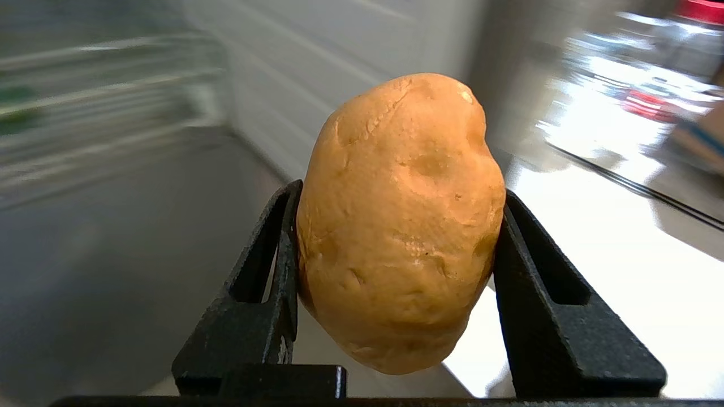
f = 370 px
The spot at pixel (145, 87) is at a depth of 62.0 cm.
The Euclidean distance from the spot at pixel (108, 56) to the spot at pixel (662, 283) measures 79.5 cm.
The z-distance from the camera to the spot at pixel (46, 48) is 53.5 cm.
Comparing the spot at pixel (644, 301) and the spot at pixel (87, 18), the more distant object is the spot at pixel (87, 18).
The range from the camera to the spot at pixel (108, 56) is 57.1 cm.
